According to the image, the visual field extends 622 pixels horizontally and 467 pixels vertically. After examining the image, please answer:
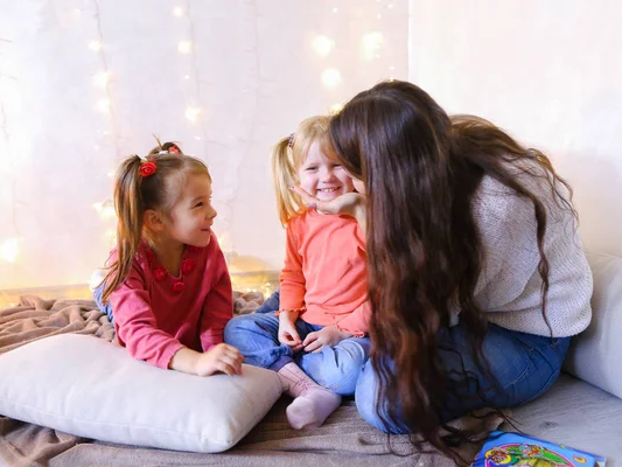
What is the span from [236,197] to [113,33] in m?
0.73

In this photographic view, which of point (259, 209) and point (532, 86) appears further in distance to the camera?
point (259, 209)

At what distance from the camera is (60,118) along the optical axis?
201cm

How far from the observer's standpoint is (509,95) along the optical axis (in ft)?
5.07

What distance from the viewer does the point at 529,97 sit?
1451 mm

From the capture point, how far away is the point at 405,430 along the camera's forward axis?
997 mm

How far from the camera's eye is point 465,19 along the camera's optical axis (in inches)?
70.2

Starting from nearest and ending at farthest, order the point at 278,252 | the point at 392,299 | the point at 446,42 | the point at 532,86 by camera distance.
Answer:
the point at 392,299, the point at 532,86, the point at 446,42, the point at 278,252

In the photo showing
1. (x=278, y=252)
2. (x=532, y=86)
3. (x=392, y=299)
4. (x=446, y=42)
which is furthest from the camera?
(x=278, y=252)

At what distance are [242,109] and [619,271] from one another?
1.44 m

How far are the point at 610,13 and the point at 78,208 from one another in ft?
5.90

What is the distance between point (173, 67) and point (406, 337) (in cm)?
153

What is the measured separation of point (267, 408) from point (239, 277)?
47.1 inches

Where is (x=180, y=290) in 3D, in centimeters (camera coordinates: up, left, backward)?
(-14, 31, -134)

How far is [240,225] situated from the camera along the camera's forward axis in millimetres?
2205

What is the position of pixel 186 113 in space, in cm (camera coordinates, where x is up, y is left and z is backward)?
(44, 46, -207)

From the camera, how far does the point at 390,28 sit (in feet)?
7.05

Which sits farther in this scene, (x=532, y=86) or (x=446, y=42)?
(x=446, y=42)

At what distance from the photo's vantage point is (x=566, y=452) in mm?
913

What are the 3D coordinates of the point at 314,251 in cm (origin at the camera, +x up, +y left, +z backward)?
(-4, -1, -136)

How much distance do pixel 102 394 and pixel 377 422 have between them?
510 mm

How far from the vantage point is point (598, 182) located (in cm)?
122

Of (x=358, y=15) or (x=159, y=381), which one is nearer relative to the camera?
(x=159, y=381)
